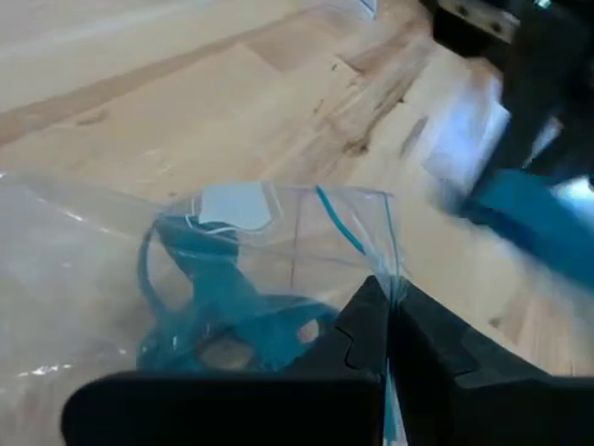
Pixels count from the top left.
How much farther point x=576, y=372 is than point x=265, y=273 from the camera: 2.5 inches.
The 3D distance between point x=166, y=289 and point x=347, y=138 comes to 7.3 inches.
The distance from the camera to point x=383, y=297 comes out to 3.4 inches.
Going straight from point x=285, y=348 to point x=576, y=372 covers 9.3 inches.
